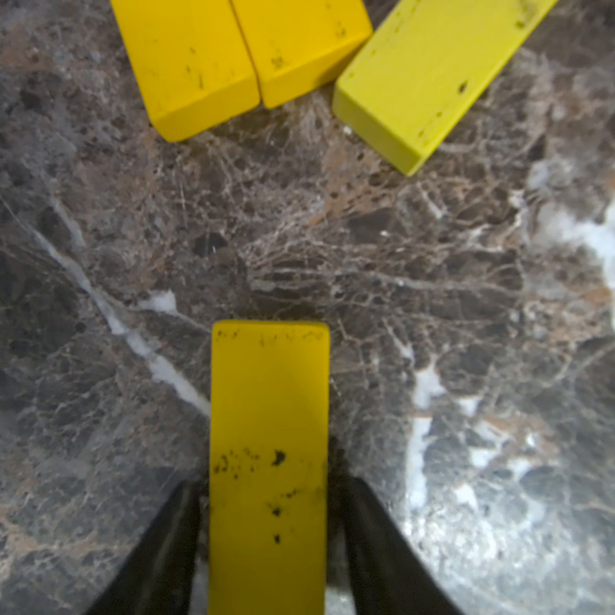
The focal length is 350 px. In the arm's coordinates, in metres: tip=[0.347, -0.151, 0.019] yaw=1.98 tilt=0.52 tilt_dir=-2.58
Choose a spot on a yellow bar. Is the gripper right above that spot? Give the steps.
Yellow bar: at (270, 398)
Where the gripper would land: (265, 493)
Gap right in the image ≈ 0.003 m
Gap up in the image ≈ 0.027 m
Image right, in the arm's axes = (cos(yaw), sin(yaw)) = (cos(1.98), sin(1.98)) = (-0.398, 0.917)
Image up, in the arm's axes = (-sin(yaw), cos(yaw)) = (-0.917, -0.398)
Move = gap right × image right + gap up × image up = 0.003 × (-0.398, 0.917) + 0.027 × (-0.917, -0.398) = (-0.026, -0.008) m
Goal = tip + move = (0.347, -0.151) + (-0.026, -0.008) = (0.321, -0.159) m
Distance to move = √((-0.026)² + (-0.008)²) = 0.027 m
Lined up (within 0.02 m)? 0.027 ≥ 0.02, so no
